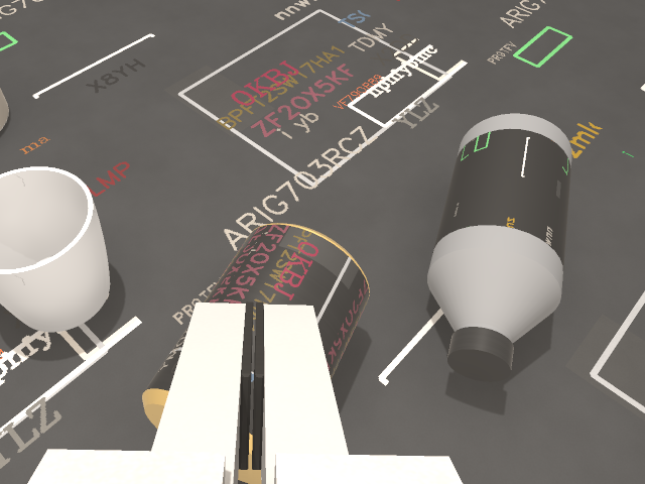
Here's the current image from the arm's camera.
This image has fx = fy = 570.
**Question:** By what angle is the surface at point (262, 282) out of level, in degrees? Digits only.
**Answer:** 11

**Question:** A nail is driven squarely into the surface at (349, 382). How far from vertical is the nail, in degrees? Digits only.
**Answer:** 0

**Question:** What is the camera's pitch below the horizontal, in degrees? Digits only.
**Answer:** 52

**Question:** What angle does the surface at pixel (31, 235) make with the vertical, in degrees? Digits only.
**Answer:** 7

